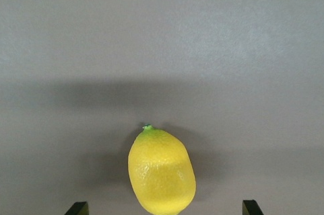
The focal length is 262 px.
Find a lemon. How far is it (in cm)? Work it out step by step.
Pixel: (162, 172)
Endpoints: (129, 178), (190, 162)
Span in the image = √((190 − 129)² + (178 − 162)²) = 63 px
Real span ≈ 5.8 cm
Distance from the camera = focal length × real span ÷ span in the image = 262 × 5.8 ÷ 63 = 24.1 cm
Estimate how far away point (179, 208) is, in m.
0.240
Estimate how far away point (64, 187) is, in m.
0.292
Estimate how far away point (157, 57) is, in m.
0.267
